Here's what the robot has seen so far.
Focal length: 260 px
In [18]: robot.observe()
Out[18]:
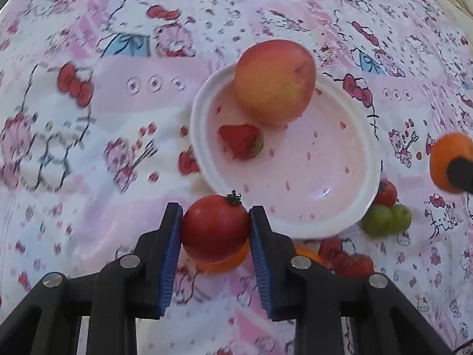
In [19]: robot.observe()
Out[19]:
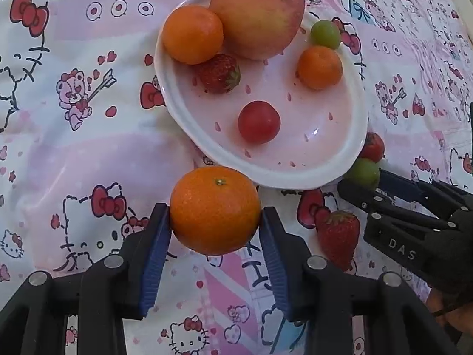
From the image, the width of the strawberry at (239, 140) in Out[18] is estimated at 37 mm.
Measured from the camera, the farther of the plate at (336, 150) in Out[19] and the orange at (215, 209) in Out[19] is the plate.
